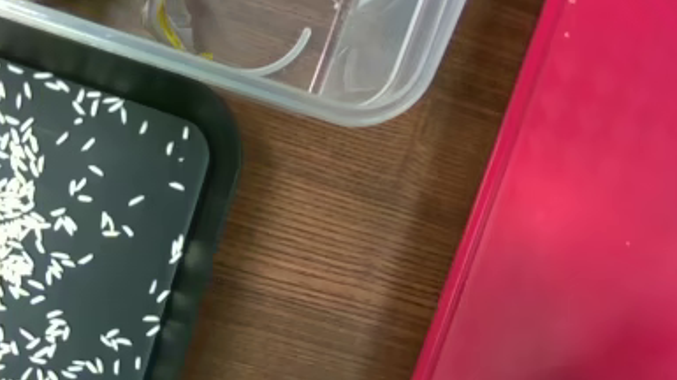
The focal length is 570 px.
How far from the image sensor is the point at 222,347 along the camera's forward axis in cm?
23.4

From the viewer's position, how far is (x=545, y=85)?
262mm

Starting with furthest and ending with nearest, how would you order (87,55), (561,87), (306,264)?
1. (561,87)
2. (306,264)
3. (87,55)

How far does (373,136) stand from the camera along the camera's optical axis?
0.810ft

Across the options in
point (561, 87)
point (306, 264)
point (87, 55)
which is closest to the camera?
point (87, 55)

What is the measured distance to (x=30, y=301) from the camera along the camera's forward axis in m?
0.21

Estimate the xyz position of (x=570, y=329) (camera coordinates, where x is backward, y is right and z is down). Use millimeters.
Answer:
(-270, 105, 64)

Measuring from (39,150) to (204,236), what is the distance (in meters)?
0.07

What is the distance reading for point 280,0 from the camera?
23.3 centimetres

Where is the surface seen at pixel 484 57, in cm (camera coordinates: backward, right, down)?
(-25.8, 6.1, -5.6)

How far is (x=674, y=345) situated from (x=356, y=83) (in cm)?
21.6

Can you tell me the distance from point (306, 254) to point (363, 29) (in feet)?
0.30

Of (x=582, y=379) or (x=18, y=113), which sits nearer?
(x=18, y=113)

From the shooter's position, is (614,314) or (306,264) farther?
(614,314)

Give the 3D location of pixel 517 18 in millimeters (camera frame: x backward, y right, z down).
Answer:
(-261, 75, -73)

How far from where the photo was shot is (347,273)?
0.808ft

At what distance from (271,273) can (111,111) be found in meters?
0.09

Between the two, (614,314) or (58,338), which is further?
(614,314)

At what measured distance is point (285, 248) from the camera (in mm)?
239

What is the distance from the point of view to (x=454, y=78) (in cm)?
25.5

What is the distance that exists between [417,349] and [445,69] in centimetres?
12.2

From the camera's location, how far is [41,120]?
21.0cm

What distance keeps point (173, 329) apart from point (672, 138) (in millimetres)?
237
